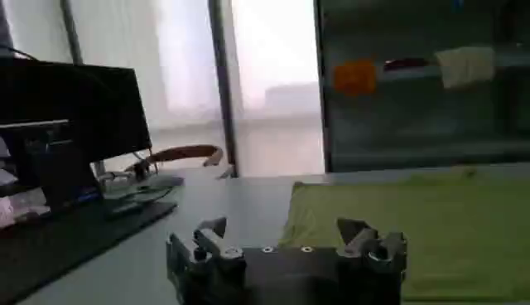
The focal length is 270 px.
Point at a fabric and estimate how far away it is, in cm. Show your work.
Position in the image: (468, 61)
Opposite edges: (463, 47), (470, 83)
Span in pixels = √((470 - 463)² + (83 - 47)²) = 37 px
Real span ≈ 15.5 cm
Distance = focal length × real span / span in pixels = 270 × 15.5 / 37 = 113.1 cm
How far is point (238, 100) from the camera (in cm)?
196.1
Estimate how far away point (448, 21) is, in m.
1.45
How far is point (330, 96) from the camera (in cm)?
160.0
